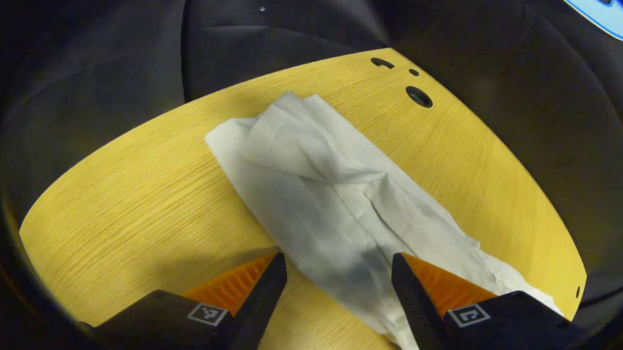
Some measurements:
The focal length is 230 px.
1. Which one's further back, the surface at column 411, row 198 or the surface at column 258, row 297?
the surface at column 411, row 198
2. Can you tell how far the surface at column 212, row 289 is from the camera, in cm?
around 9.5 centimetres
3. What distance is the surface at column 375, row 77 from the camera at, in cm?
around 33.7 centimetres
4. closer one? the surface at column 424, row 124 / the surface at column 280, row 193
the surface at column 280, row 193
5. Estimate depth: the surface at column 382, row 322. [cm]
around 12.8 centimetres
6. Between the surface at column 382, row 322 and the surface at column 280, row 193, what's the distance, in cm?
around 13.7 centimetres
